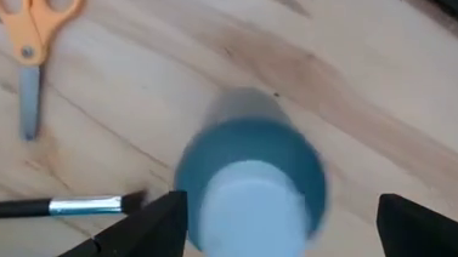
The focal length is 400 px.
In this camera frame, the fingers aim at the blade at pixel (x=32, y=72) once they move up.
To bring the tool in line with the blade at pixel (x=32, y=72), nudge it left.
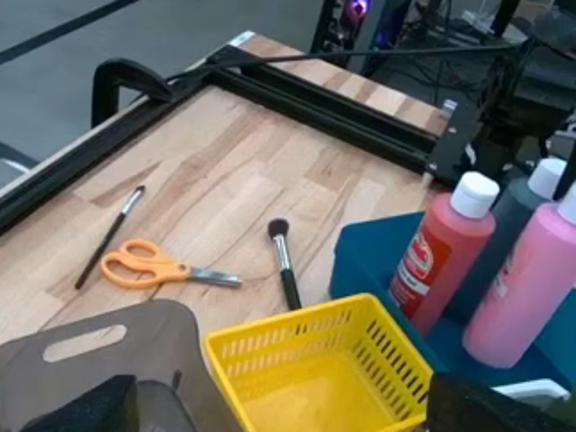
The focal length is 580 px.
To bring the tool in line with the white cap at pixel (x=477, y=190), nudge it right.
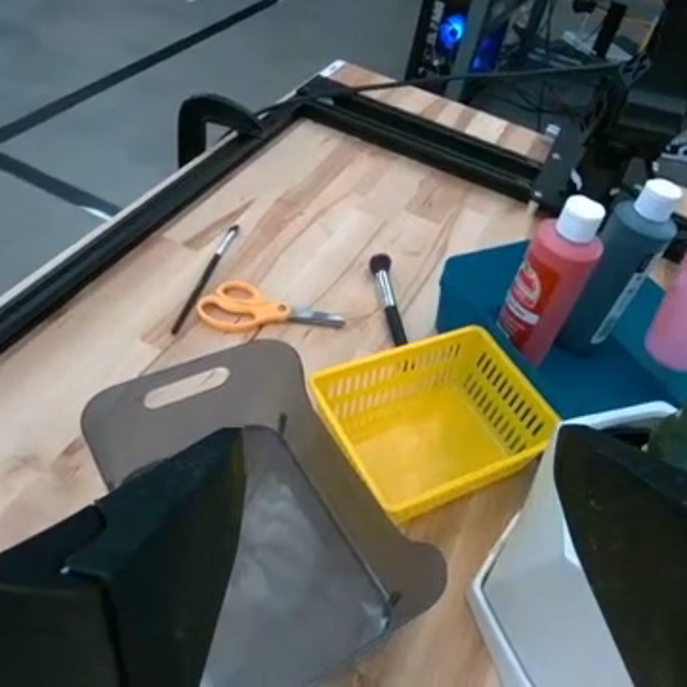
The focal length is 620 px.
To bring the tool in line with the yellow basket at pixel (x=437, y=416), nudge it right.
